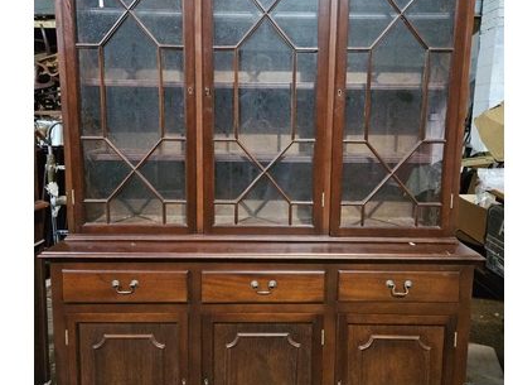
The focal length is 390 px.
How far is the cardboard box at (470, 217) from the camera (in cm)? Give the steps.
Edges: (475, 195), (471, 243)
Physical span ~ 34.5 cm
Span in the image = sqrt((475 - 471)**2 + (243 - 195)**2) = 48 px
Distance = focal length * physical span / span in the image = 390 * 34.5 / 48 = 280.3 cm
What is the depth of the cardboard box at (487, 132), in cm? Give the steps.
Edges: (501, 101), (501, 163)
Physical span ~ 35.7 cm
Span in the image = 163 - 101 = 62 px
Distance = focal length * physical span / span in the image = 390 * 35.7 / 62 = 224.6 cm
